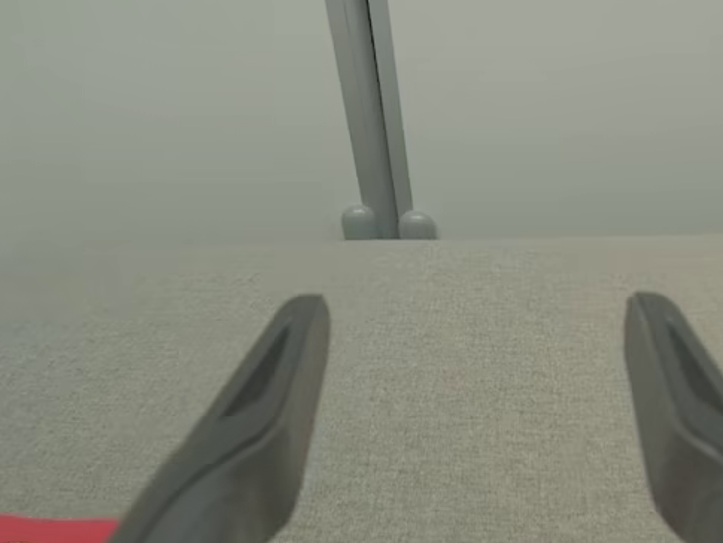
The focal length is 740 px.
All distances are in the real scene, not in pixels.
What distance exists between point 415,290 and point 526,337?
8.2cm

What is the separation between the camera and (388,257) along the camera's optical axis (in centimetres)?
46.8

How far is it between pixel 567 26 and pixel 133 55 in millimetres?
443

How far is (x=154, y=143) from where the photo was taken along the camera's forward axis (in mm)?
841

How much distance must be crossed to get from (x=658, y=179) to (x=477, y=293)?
38.3 cm

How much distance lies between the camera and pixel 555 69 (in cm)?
67.1

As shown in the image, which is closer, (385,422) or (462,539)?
(462,539)

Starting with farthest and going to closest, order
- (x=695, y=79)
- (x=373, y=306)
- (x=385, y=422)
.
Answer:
(x=695, y=79)
(x=373, y=306)
(x=385, y=422)

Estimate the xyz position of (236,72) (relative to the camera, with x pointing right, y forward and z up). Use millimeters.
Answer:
(-128, 772, 205)

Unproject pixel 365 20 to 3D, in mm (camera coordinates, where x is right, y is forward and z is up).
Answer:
(3, 715, 245)

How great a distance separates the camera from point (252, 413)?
3.39 inches

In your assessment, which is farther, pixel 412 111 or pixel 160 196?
pixel 160 196

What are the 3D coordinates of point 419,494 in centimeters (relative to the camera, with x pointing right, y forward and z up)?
(2.2, 28.7, -8.6)

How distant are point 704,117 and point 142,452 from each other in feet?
1.872

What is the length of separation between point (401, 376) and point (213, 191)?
559mm

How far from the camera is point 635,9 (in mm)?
621

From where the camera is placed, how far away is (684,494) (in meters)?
0.080

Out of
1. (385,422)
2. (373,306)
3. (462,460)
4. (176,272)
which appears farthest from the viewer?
(176,272)

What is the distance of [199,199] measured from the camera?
2.848 ft

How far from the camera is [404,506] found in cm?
28.3

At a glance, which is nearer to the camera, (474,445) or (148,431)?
(474,445)

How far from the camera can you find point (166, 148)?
2.762 ft

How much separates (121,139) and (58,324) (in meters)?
0.451
